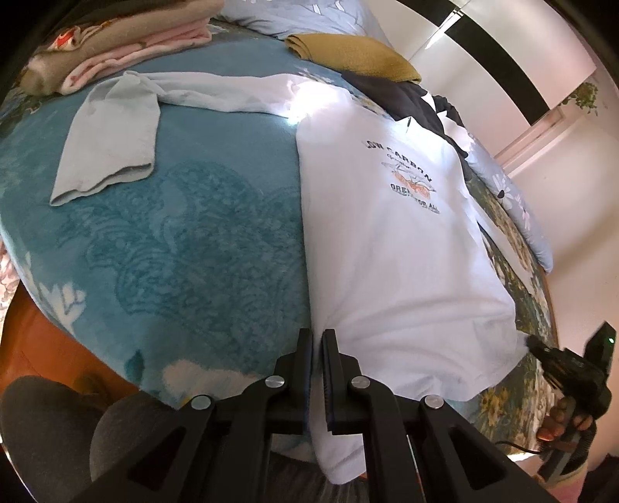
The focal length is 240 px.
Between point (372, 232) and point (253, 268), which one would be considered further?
point (372, 232)

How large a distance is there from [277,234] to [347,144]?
16.0 centimetres

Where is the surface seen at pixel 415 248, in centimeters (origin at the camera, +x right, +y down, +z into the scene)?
(9.5, -2.1, 20.1)

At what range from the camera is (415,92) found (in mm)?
447

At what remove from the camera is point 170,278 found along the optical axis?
0.11 m

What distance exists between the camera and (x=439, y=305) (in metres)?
0.18

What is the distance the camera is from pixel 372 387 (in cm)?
7.1

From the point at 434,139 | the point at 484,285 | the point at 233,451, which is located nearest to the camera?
the point at 233,451

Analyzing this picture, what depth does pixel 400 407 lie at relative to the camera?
0.221 ft

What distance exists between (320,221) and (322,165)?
6.6 centimetres

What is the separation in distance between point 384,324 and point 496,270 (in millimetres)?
324

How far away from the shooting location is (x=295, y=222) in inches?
6.45

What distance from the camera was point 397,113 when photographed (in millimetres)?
404

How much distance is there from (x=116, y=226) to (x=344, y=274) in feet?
0.48

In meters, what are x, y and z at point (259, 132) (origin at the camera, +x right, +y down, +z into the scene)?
(-0.048, -0.129, 0.190)

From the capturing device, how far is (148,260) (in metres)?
0.11

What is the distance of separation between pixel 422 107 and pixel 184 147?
57.4 centimetres

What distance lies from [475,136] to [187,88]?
6.780 feet

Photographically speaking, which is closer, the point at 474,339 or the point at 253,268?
the point at 253,268

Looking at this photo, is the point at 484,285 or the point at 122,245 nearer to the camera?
the point at 122,245

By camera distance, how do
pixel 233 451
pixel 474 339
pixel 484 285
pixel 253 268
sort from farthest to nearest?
pixel 484 285 > pixel 474 339 > pixel 253 268 > pixel 233 451

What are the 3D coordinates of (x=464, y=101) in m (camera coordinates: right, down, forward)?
(1.151, -1.285, 1.162)

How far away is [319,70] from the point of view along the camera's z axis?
0.40 m
